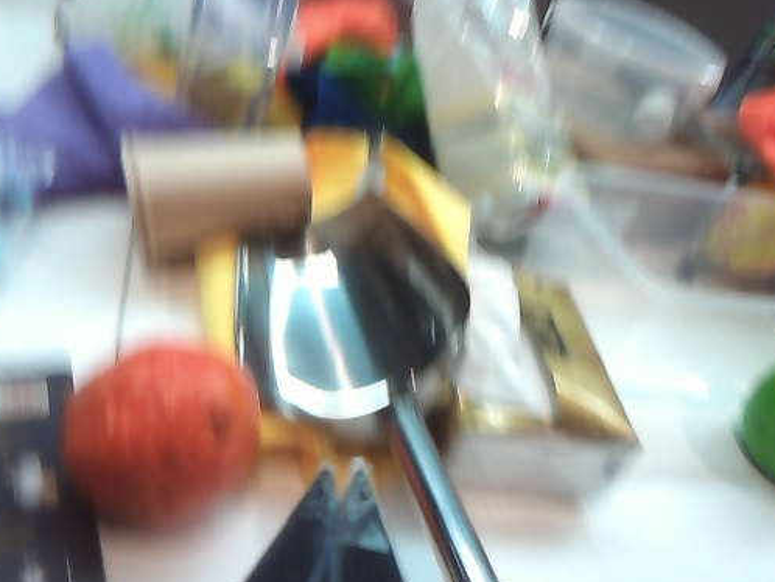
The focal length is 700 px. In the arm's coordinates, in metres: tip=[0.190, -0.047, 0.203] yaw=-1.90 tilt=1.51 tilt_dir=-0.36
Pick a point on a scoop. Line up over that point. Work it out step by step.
Scoop: at (330, 326)
Spot straight below the gripper: below the picture
Offset right in the picture ≈ 0.019 m
Offset up in the picture ≈ 0.211 m
Picture right, in the arm's axes = (cos(yaw), sin(yaw)) = (cos(-1.90), sin(-1.90)) = (-0.323, -0.946)
Picture up, in the arm's axes = (-sin(yaw), cos(yaw)) = (0.946, -0.323)
Move = offset right · picture right + offset up · picture up = 0.019 · (-0.323, -0.946) + 0.211 · (0.946, -0.323) = (0.193, -0.086) m
New position = tip + move = (0.190, -0.047) + (0.193, -0.086) = (0.383, -0.133) m
Distance to move = √(0.193² + (-0.086)²) = 0.211 m
Already lined up (within 0.02 m)? 0.211 ≥ 0.02, so no
